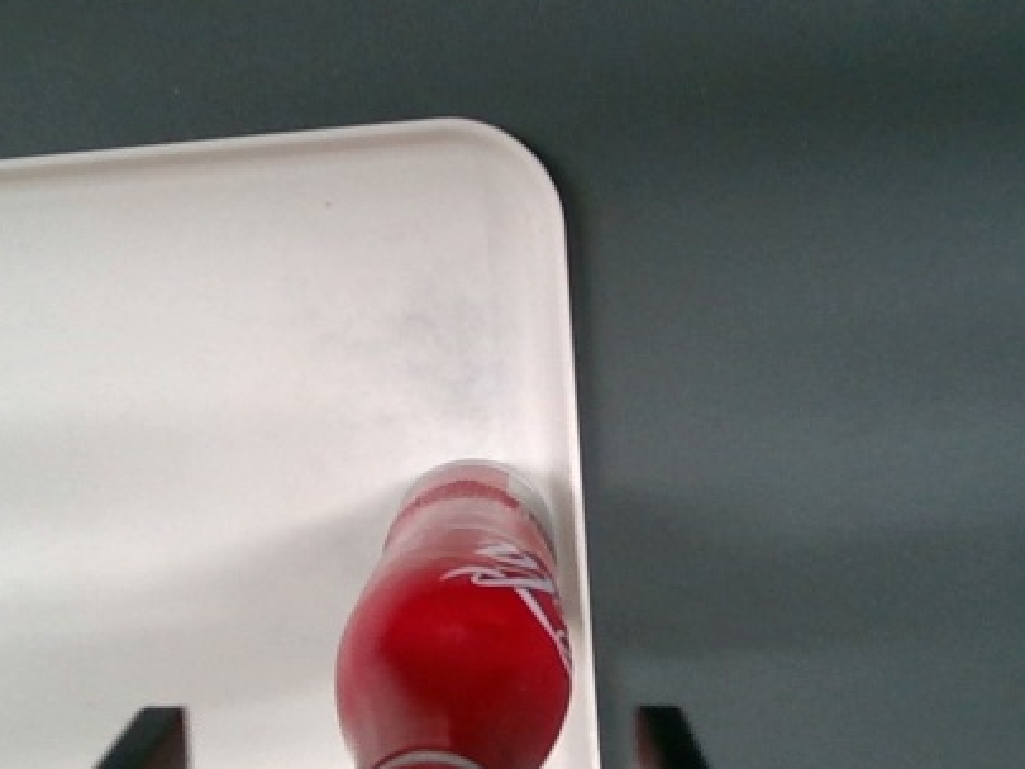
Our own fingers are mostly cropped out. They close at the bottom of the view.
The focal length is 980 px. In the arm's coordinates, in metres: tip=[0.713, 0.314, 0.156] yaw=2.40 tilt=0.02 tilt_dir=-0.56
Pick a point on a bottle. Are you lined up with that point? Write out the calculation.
Bottle: pixel (456, 653)
Where the gripper would land: (399, 742)
Gap right in the picture ≈ 0.008 m
Gap up in the picture ≈ 0.002 m
Picture right, in the arm's axes = (cos(yaw), sin(yaw)) = (cos(2.40), sin(2.40)) = (-0.737, 0.675)
Picture up, in the arm's axes = (-sin(yaw), cos(yaw)) = (-0.675, -0.737)
Move = gap right × picture right + gap up × picture up = 0.008 × (-0.737, 0.675) + 0.002 × (-0.675, -0.737) = (-0.007, 0.004) m
Target = tip + move = (0.713, 0.314) + (-0.007, 0.004) = (0.706, 0.318) m
Length of the move = √((-0.007)² + 0.004²) = 0.008 m
Lined up (within 0.02 m)? 0.008 < 0.02, so yes
